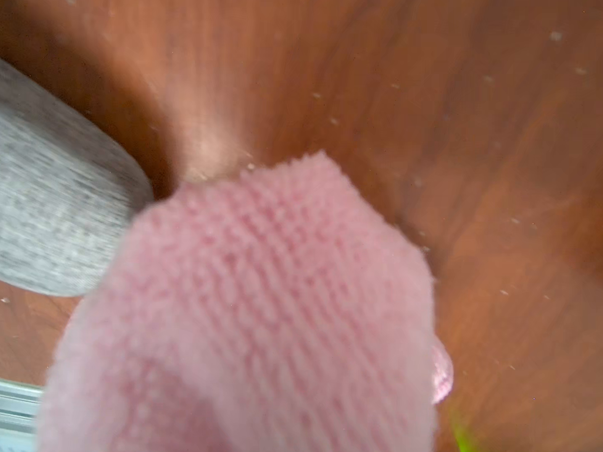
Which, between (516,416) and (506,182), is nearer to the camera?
(506,182)

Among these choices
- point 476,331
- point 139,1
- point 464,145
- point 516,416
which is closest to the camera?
point 139,1

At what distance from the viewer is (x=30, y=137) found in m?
0.080

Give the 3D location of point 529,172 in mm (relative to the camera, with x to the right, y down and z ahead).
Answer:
(81, -18, 103)

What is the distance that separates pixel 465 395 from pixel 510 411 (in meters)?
0.037

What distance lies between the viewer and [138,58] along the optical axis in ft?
0.279

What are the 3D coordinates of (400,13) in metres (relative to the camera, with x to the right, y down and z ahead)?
(0.028, -0.056, 0.078)

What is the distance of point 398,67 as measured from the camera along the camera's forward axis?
8.6 cm

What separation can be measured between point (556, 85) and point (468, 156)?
0.029 m

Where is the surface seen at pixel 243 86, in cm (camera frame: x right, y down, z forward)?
(-1.9, -4.2, 8.9)

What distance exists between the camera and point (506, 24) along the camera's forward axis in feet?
0.261

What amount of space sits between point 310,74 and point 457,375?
0.175 meters

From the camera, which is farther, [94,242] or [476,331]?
[476,331]

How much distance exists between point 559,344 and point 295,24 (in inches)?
7.48

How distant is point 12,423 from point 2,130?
25.5cm

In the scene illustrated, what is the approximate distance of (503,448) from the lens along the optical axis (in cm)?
22.0

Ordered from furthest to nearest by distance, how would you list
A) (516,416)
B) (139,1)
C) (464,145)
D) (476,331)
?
1. (516,416)
2. (476,331)
3. (464,145)
4. (139,1)

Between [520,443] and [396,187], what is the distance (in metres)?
0.229

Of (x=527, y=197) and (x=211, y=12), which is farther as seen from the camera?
(x=527, y=197)

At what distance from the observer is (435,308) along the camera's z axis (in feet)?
0.464

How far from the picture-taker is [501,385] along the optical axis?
17.6 cm

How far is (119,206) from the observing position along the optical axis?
9.2 centimetres

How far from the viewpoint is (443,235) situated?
0.118 metres
